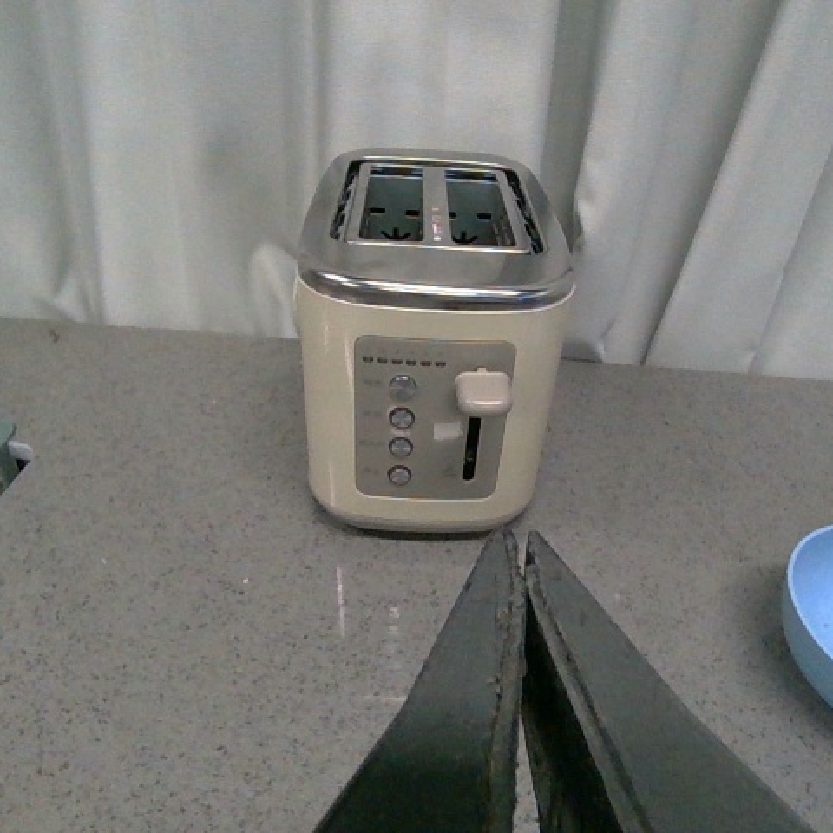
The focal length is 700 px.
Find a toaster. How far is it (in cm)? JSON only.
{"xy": [432, 290], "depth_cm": 34.5}
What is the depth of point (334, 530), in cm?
45.7
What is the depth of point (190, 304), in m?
0.646
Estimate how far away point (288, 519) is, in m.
0.462
